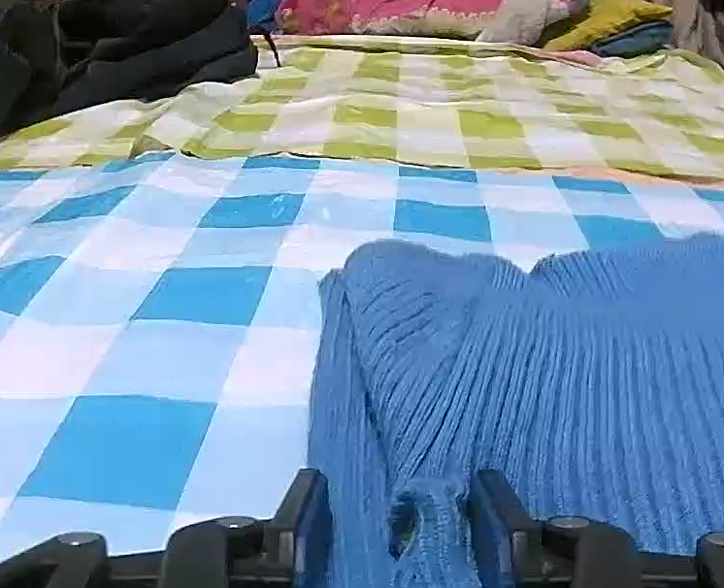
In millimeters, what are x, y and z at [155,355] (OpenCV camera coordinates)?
(-81, 24, 277)

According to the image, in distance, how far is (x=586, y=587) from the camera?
78 millimetres

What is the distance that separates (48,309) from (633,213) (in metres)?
0.357

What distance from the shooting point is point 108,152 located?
550mm

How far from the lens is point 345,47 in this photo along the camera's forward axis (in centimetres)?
110.0

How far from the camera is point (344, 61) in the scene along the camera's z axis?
948mm

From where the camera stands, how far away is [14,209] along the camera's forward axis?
448 mm

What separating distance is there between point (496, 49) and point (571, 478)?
1.076m

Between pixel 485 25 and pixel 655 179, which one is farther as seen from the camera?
pixel 485 25

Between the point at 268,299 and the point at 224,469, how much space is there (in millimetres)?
116

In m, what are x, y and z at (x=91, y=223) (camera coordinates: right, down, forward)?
(-0.158, -0.042, 0.401)

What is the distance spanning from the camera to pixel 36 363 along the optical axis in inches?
10.65

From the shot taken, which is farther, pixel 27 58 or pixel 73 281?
pixel 27 58

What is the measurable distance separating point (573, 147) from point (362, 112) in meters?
0.194

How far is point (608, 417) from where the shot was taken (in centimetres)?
16.1

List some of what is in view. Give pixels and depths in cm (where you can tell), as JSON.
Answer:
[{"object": "blue-and-white checked sheet", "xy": [75, 327], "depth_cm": 29.7}, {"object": "blue ribbed knit garment", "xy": [588, 385]}]

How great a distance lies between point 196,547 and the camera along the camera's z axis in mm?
92

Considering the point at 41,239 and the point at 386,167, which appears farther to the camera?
the point at 386,167
